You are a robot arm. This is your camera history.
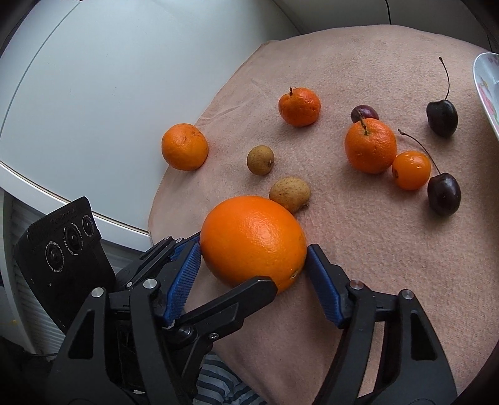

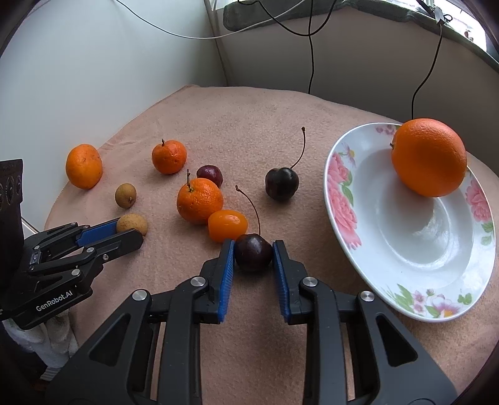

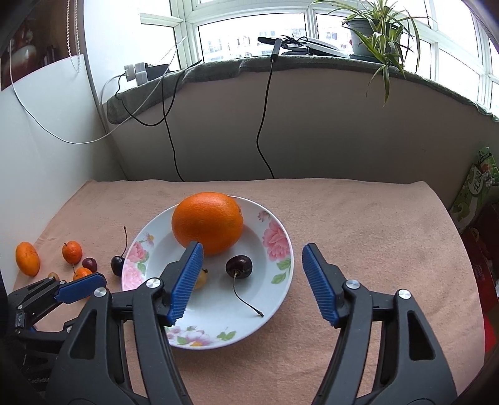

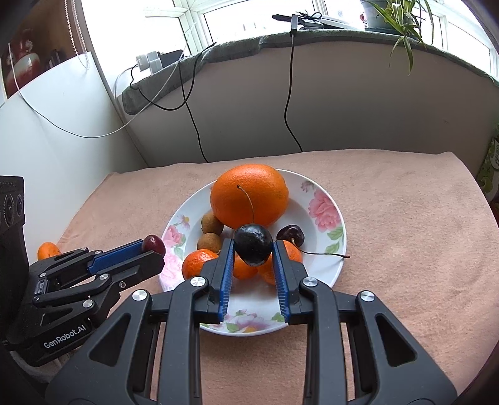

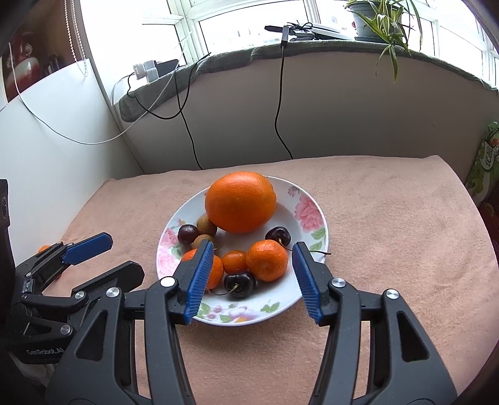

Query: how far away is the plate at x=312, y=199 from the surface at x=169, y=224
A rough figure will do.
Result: roughly 17 cm
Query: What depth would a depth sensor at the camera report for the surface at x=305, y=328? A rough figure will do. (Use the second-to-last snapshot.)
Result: roughly 12 cm
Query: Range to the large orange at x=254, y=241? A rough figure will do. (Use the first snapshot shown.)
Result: roughly 9 cm
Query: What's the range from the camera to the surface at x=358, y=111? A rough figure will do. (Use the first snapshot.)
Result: roughly 12 cm
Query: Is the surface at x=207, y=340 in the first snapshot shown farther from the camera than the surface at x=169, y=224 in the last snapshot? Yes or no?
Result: no
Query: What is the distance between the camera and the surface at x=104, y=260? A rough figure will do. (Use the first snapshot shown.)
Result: roughly 12 cm
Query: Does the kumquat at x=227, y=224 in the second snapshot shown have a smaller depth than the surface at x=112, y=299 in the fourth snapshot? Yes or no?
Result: no
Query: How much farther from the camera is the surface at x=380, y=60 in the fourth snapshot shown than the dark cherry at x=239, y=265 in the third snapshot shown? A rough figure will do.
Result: 7 cm
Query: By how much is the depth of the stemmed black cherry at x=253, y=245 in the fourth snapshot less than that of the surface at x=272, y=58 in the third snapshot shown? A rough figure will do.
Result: 17 cm
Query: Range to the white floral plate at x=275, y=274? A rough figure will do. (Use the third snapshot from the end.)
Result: roughly 16 cm
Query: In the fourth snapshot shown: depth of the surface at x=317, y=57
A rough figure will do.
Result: roughly 27 cm
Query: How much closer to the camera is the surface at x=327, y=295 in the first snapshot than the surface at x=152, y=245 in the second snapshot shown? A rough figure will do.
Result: 7 cm
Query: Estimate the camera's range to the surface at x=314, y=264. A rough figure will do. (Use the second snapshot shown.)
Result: roughly 12 cm
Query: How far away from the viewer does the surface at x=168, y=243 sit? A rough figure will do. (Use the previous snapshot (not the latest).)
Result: roughly 19 cm
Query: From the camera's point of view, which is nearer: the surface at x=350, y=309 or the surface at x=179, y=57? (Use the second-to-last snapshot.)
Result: the surface at x=350, y=309
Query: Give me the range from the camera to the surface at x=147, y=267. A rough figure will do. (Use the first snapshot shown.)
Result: roughly 14 cm
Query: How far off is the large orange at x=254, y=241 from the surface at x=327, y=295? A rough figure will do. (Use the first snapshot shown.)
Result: roughly 4 cm
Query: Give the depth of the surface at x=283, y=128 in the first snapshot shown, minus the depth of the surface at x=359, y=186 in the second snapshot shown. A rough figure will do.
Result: 6 cm
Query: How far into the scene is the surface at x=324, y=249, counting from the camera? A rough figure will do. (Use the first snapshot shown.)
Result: roughly 12 cm
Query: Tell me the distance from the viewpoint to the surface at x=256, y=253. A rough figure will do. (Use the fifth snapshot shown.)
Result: roughly 16 cm
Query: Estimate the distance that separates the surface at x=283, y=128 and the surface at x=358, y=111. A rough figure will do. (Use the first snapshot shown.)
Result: roughly 9 cm
